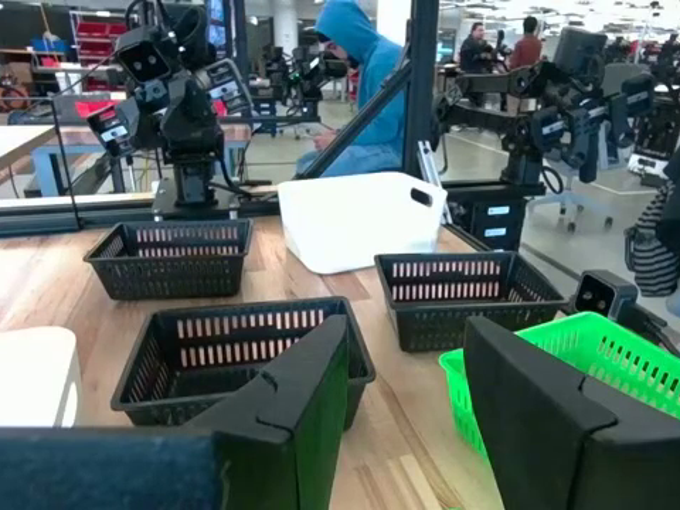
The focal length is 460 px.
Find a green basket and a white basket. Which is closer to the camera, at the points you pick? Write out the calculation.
Green basket: pixel (582, 339), depth ≈ 36.0 cm
White basket: pixel (343, 225), depth ≈ 54.7 cm
Comparison: 36.0 < 54.7
Answer: green basket
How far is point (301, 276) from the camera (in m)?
0.560
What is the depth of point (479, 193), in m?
0.910
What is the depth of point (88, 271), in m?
0.554
